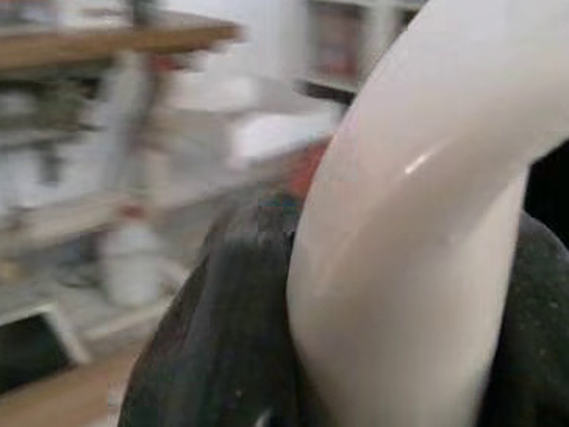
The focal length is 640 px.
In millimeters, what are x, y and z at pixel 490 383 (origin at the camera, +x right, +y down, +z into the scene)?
(21, 17, 65)

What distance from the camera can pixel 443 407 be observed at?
63 millimetres

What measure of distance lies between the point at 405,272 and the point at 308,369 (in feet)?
0.05

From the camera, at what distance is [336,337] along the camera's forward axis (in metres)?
0.06

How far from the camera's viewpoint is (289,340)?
0.06 meters

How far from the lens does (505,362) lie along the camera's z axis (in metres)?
0.06

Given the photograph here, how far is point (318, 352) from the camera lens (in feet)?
0.20

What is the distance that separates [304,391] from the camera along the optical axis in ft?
0.21

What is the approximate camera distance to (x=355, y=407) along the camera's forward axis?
6.3 centimetres

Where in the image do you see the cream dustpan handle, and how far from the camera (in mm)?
(429, 302), 56 mm

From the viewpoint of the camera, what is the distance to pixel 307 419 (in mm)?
67

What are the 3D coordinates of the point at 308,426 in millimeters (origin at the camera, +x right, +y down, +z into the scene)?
(3, 23, 68)
